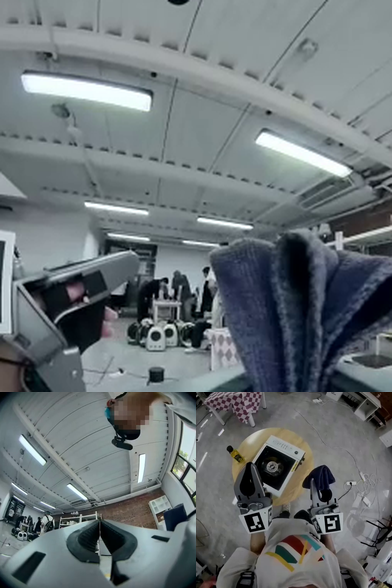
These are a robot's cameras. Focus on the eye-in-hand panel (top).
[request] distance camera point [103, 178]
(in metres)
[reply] 4.517 metres.
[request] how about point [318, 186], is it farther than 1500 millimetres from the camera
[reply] Yes.
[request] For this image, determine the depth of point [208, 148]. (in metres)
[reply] 3.277 metres.
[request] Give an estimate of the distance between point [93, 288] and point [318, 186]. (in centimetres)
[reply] 381.2 centimetres.
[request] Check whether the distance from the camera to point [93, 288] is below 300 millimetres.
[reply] Yes.
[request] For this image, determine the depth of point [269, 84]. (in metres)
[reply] 2.054 metres.
